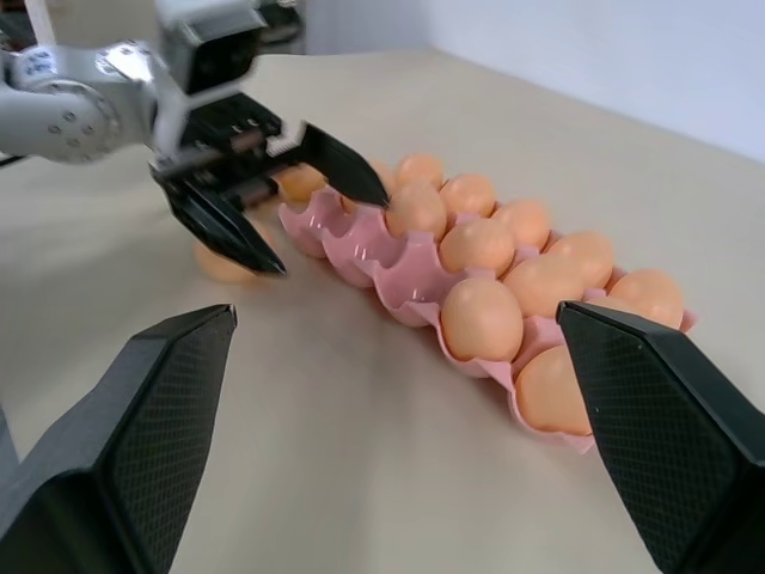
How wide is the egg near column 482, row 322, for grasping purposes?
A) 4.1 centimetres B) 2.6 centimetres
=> A)
